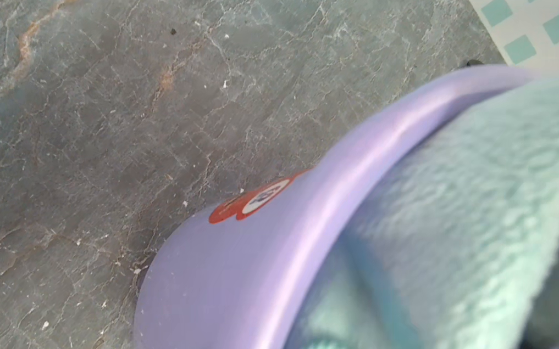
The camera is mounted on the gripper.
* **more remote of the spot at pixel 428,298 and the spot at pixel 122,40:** spot at pixel 122,40
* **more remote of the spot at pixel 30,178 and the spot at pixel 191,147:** spot at pixel 191,147
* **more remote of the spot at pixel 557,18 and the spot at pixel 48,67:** spot at pixel 557,18
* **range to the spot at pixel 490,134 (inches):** 3.1
